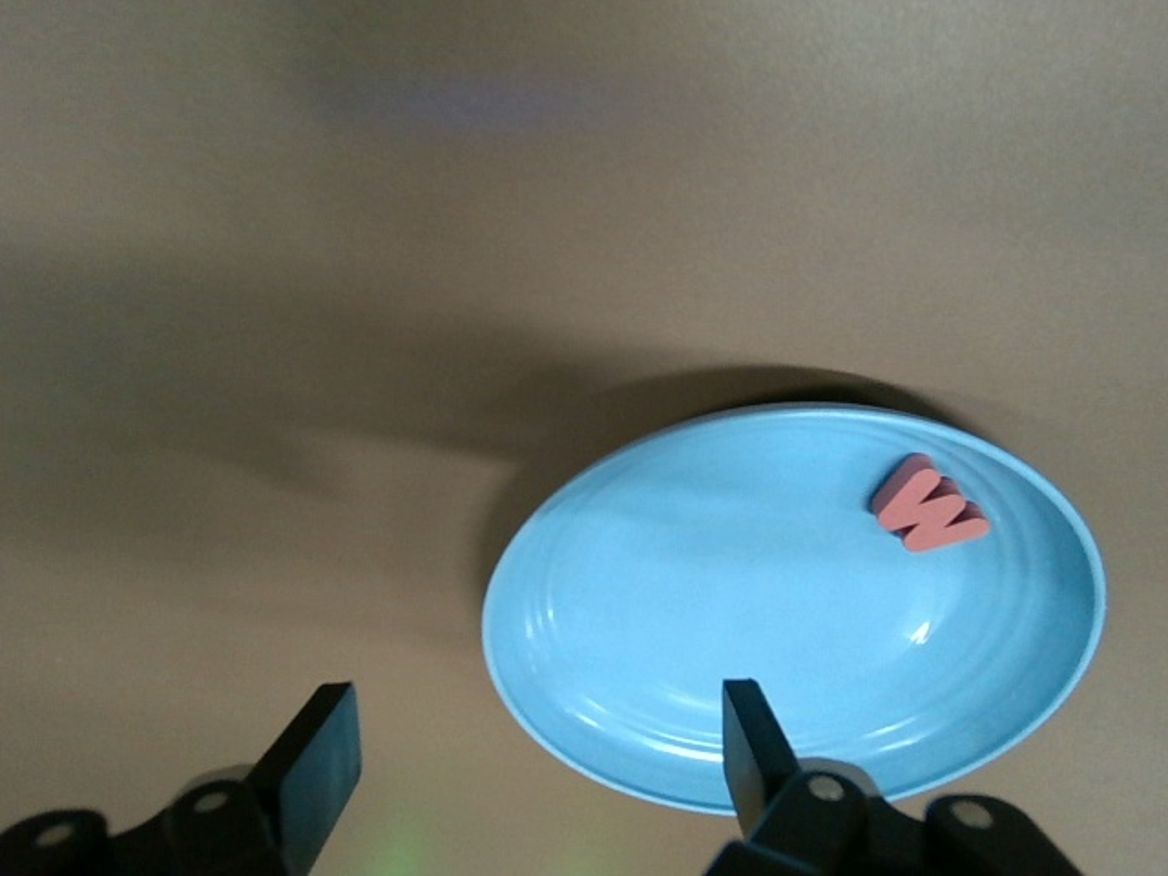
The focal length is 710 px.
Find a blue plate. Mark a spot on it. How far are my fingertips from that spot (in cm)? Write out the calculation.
Where the fingertips would meet: at (541, 698), depth ≈ 16.4 cm
Blue plate: at (716, 552), depth ≈ 23.7 cm
Forward = object depth − fingertip depth = 23.7 − 16.4 = 7.3 cm
Right of the fingertips ≈ 5.4 cm
Down from the fingertips ≈ -2.2 cm
Total distance = √(forward² + right² + down²) = √(7.3² + 5.4² + (-2.2)²) = 9.3 cm
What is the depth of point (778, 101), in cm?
16.3
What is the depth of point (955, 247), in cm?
17.9
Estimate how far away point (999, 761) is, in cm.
29.8
